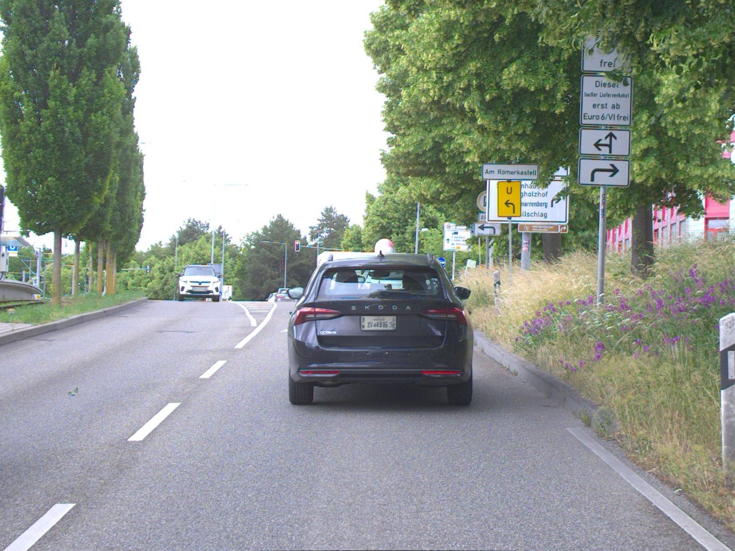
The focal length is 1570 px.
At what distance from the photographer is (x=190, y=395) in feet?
53.6

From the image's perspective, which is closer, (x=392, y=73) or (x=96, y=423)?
(x=96, y=423)

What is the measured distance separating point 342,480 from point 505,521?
67.1 inches

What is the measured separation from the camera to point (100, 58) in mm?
41868

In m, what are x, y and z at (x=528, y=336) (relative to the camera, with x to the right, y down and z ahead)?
(2.19, 0.82, 21.41)

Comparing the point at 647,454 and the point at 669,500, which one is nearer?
the point at 669,500

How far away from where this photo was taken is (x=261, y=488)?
996cm

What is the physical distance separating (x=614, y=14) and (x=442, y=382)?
11.5 feet

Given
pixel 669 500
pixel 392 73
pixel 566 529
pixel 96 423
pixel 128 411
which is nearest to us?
pixel 566 529

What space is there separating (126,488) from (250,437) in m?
2.85

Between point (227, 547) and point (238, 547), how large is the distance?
0.08m

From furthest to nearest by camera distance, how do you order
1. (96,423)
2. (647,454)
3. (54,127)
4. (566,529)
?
(54,127), (96,423), (647,454), (566,529)

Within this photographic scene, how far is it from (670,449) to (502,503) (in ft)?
6.69

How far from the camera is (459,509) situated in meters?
9.15

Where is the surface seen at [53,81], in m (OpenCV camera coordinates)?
(-8.35, -5.13, 41.97)

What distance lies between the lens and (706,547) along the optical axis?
811 cm

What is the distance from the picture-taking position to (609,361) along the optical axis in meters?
15.1

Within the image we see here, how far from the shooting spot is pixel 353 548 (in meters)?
8.09

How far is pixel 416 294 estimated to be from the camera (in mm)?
13846

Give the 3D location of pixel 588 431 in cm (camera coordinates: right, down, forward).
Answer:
(185, 130, 1317)

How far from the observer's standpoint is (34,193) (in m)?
42.3

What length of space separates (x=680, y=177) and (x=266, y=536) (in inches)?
676

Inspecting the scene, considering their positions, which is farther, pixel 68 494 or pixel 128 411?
pixel 128 411
